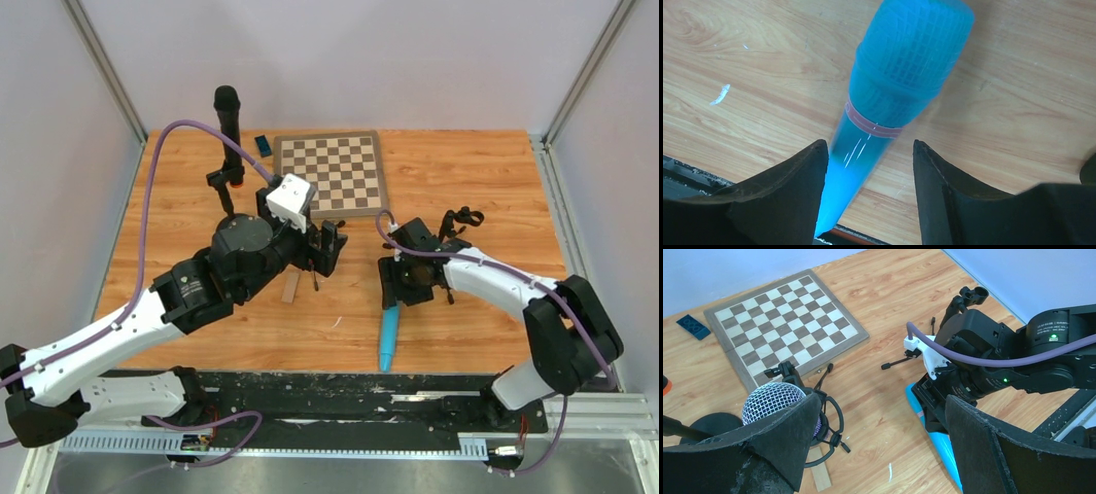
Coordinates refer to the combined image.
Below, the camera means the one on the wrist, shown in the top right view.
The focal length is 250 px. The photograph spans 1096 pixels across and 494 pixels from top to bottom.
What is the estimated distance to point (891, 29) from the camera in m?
0.10

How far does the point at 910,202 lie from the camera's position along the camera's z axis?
210 millimetres

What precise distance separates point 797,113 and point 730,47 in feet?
0.21

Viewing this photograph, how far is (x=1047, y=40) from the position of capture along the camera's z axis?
12.0 centimetres

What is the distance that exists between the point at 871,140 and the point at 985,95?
0.07 meters

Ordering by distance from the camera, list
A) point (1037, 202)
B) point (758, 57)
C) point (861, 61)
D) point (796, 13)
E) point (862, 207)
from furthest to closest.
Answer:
point (862, 207), point (758, 57), point (796, 13), point (861, 61), point (1037, 202)

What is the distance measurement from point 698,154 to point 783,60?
0.16 metres

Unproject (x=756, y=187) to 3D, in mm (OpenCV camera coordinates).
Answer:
(-39, 21, 76)

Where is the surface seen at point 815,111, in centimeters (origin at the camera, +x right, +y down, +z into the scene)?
(-4.7, -0.8, 17.9)

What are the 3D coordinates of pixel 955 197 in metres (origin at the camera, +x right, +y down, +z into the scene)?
(0.019, 0.019, 0.064)

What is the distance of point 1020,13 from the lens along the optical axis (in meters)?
0.12

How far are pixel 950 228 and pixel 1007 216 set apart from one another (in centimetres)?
2.5

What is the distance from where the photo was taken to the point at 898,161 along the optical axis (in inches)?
7.37

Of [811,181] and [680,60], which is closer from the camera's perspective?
[811,181]

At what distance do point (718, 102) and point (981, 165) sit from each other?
0.21 metres

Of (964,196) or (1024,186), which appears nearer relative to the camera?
(964,196)

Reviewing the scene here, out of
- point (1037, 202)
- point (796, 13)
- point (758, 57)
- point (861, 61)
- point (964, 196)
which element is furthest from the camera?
point (758, 57)

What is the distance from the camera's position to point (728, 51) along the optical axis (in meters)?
0.17

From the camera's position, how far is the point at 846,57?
149 mm

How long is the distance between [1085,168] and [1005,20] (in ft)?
0.35

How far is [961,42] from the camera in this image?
0.332ft

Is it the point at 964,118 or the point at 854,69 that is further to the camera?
the point at 964,118

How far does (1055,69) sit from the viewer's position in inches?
4.98
